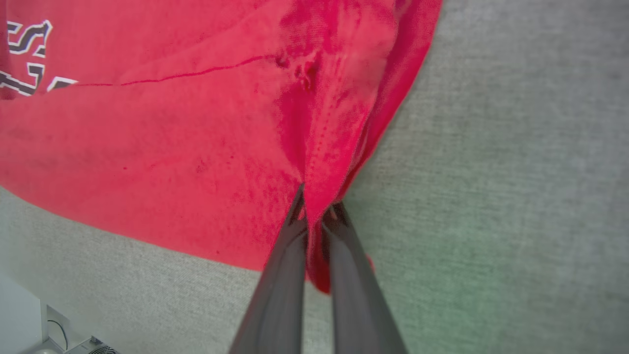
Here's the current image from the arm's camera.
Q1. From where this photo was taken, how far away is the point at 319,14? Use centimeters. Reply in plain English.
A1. Relative to the camera, the point at 319,14 sits at a depth of 8.7 cm.

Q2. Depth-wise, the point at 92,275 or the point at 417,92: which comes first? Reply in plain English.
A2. When the point at 92,275 and the point at 417,92 are compared by distance to the camera, the closer is the point at 417,92.

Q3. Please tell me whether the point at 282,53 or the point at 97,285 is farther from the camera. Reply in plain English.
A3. Out of the point at 282,53 and the point at 97,285, the one further from the camera is the point at 97,285.

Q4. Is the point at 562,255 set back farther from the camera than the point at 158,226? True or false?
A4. False

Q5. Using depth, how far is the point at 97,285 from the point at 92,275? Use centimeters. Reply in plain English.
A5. A string stretched from the point at 97,285 to the point at 92,275 would measure 0.8 cm.

